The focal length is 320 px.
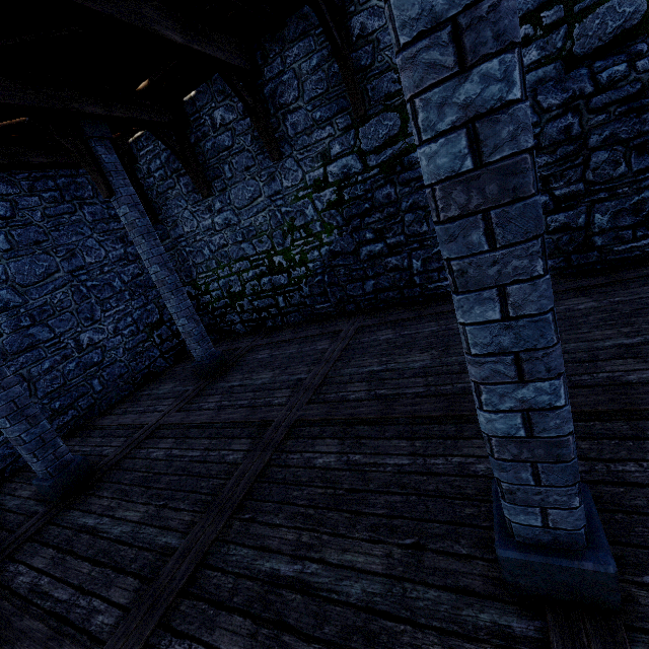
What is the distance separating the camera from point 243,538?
300 cm

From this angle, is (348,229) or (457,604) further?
(348,229)

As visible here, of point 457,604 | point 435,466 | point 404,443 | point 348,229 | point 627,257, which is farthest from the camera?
point 348,229

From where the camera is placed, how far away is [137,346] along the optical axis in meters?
8.83

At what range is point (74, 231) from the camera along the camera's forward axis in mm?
7965

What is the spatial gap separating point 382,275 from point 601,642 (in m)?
6.36

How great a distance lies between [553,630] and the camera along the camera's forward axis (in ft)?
5.67

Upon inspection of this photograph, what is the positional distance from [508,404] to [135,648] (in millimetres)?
3163

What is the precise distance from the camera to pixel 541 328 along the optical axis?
132cm

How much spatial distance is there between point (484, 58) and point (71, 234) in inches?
380

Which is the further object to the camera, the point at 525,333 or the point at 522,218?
the point at 525,333

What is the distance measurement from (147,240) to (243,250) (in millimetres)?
2669

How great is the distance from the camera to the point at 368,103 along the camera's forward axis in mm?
6266

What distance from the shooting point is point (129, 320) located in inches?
345

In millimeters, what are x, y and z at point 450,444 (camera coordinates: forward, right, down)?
(3168, 1233, 1173)

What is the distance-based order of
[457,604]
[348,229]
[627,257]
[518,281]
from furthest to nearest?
[348,229] → [627,257] → [457,604] → [518,281]

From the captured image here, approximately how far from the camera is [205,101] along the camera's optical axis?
7469 mm

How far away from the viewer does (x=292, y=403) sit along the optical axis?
4.93 meters

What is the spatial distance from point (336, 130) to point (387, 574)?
725 cm

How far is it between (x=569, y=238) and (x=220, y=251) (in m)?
7.97

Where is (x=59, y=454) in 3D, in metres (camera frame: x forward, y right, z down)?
(4.75, -3.88, 1.91)

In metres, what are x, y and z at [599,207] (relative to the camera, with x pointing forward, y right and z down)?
(5.18, 4.39, -1.87)

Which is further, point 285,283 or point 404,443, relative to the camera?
point 285,283
